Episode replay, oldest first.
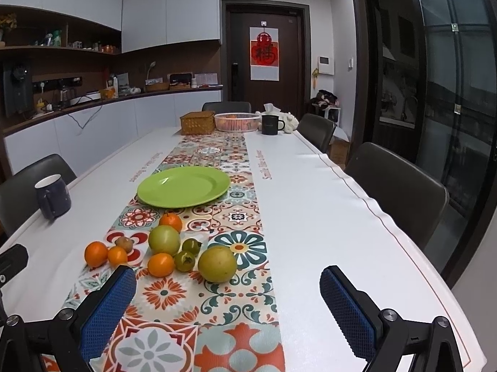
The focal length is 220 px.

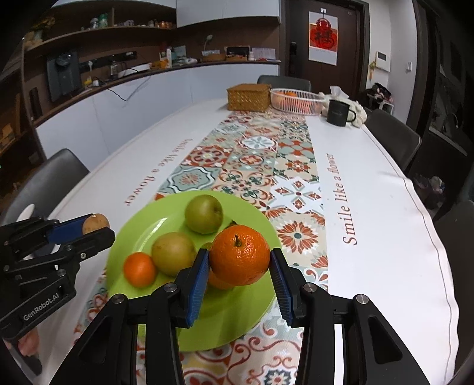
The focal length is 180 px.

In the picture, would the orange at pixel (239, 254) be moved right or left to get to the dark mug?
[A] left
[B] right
[B]
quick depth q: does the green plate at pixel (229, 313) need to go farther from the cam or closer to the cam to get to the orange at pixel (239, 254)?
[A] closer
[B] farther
[A]
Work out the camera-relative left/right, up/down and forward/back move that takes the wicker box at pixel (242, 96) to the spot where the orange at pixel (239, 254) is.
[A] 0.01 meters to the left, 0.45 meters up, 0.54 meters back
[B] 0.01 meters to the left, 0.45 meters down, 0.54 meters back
[B]
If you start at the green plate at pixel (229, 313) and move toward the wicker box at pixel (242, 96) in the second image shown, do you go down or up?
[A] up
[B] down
[A]
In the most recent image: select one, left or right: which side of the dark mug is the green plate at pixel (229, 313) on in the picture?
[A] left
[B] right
[A]
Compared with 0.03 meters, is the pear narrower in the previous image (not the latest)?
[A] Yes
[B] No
[B]
